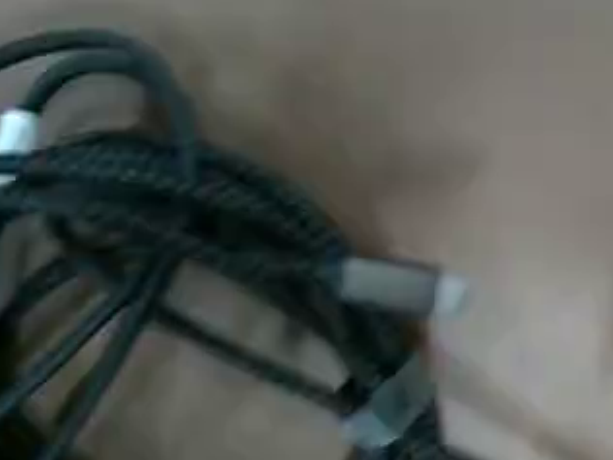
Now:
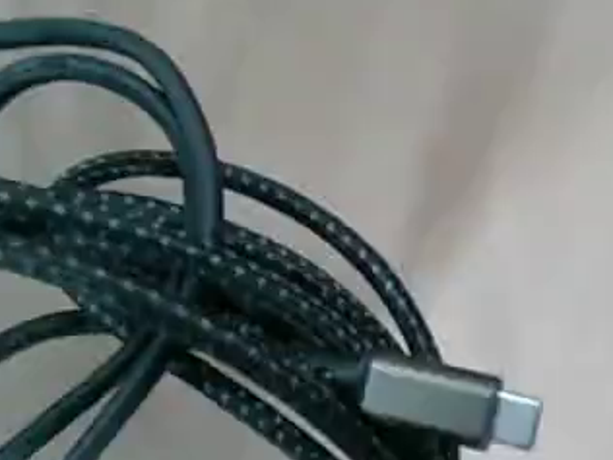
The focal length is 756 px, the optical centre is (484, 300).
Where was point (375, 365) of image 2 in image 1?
moved
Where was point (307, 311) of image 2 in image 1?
moved
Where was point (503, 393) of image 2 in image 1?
moved
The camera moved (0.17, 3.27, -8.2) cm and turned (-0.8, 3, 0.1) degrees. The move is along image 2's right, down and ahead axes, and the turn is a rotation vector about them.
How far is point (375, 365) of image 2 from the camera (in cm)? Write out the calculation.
In image 1: it moved, so can't triangulate
Depth by eye ≈ 11.8 cm
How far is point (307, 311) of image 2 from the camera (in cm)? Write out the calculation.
In image 1: it moved, so can't triangulate
Depth by eye ≈ 12.3 cm
